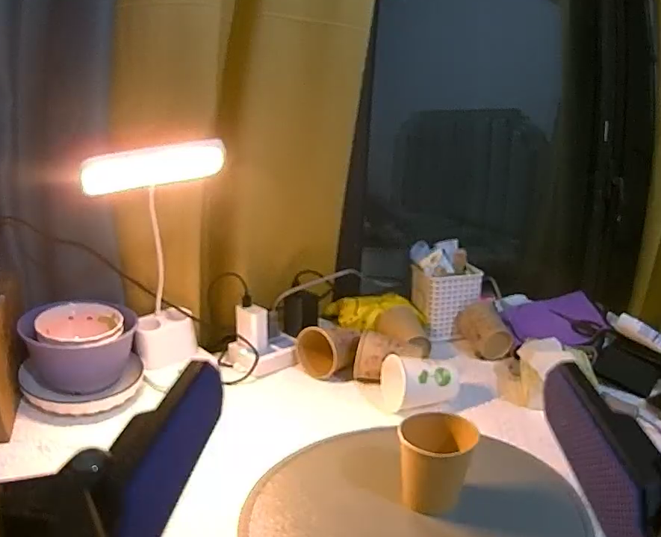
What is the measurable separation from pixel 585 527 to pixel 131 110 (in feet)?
2.215

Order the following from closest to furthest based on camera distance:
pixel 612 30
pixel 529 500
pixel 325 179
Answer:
pixel 529 500 < pixel 325 179 < pixel 612 30

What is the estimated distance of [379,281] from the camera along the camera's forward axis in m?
0.855

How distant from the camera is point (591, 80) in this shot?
1118 millimetres

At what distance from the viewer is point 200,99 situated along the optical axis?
1.793 ft

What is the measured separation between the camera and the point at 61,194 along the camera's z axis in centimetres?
53.6

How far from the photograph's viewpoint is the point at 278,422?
52.4 cm

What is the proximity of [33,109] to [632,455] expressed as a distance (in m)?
0.674

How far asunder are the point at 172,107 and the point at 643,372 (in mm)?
757

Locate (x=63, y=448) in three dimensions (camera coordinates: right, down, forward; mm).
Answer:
(-294, 196, 408)

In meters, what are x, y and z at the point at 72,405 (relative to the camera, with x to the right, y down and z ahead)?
(-0.305, 0.160, 0.457)

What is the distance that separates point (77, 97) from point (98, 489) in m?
0.560

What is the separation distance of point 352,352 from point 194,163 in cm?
33.4

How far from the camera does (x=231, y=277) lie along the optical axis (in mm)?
666

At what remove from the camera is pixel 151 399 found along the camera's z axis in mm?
542

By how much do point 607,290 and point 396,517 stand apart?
112.1 cm

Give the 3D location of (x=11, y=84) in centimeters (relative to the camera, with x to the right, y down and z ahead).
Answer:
(-44.4, -24.0, 47.5)

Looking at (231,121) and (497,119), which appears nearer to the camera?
(231,121)

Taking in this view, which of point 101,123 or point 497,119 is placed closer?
point 101,123

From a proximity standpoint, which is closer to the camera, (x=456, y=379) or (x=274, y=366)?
(x=456, y=379)

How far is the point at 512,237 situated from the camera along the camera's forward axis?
1.183 metres

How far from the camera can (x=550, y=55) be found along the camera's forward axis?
1158mm

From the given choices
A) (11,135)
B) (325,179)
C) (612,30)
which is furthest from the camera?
(612,30)
